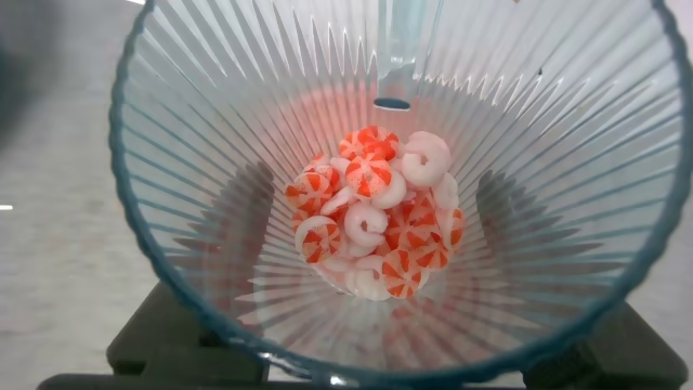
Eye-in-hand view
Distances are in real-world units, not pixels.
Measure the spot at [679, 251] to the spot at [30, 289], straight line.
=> 52.9 cm.
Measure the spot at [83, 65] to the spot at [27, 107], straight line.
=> 5.9 cm.
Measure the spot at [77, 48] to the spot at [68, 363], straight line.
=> 27.4 cm.
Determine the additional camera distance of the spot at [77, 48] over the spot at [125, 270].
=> 5.7 cm.
